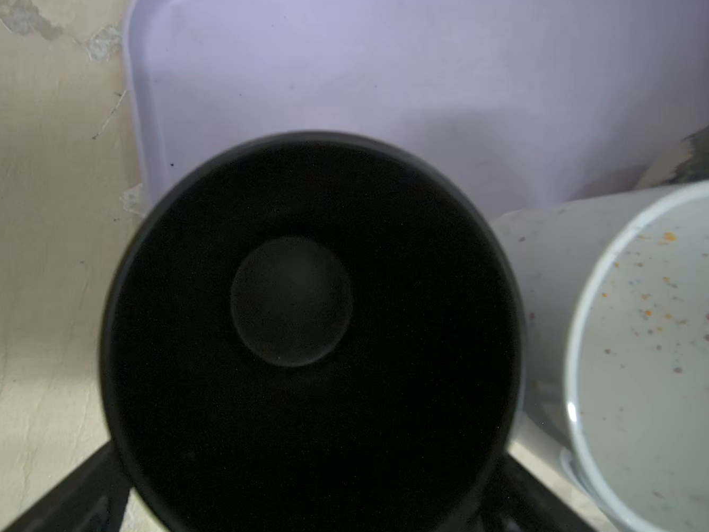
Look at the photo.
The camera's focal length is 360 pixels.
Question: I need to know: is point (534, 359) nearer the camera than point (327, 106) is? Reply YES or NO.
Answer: YES

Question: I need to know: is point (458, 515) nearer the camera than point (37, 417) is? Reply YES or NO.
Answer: YES

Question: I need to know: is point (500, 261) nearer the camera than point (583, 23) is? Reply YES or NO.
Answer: YES

